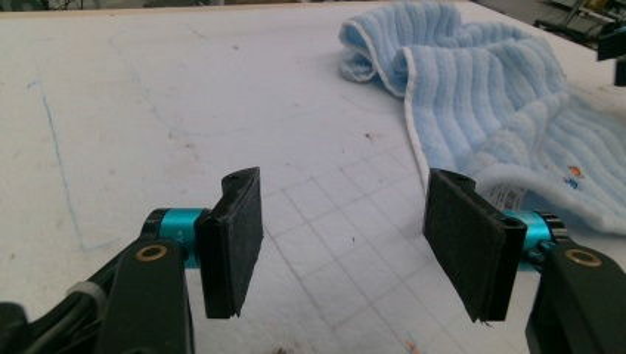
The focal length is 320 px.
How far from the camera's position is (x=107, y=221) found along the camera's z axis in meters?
0.141

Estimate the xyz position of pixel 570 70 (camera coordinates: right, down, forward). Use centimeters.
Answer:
(32.3, -13.5, 39.9)

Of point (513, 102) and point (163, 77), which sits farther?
point (513, 102)

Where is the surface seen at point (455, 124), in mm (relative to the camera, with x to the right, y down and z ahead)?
(111, -41, 251)

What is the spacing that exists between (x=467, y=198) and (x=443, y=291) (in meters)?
0.078

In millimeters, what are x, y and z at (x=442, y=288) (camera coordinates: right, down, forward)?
(58, 50, 144)

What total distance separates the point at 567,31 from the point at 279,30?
3.572 m

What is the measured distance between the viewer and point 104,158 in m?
0.168

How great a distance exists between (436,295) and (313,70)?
0.211 meters

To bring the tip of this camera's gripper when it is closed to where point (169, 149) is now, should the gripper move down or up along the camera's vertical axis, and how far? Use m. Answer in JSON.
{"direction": "up", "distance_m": 0.023}

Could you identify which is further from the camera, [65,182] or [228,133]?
[228,133]

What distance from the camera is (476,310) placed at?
75 mm

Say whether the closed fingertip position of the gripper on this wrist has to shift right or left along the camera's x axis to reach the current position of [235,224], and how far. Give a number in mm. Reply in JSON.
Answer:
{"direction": "left", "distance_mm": 28}

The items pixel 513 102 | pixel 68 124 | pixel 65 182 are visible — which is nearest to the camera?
pixel 65 182

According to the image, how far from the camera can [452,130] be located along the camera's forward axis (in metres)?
0.244

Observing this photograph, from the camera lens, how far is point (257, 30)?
1.078 ft

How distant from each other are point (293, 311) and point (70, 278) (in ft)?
0.284

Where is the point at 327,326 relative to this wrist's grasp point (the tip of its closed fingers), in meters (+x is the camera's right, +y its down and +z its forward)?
(-0.004, 0.051, 0.010)

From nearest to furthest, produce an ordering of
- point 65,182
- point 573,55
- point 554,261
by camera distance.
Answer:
1. point 554,261
2. point 65,182
3. point 573,55

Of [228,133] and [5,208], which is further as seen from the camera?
[228,133]

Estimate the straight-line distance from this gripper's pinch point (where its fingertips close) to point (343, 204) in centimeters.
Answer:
5.8

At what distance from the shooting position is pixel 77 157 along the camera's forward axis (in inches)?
6.55

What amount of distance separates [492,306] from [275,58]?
0.266m

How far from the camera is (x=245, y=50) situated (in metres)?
0.288

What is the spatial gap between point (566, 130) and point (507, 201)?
0.142 metres

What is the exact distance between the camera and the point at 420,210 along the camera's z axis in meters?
0.177

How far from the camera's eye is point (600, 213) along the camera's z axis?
7.22 inches
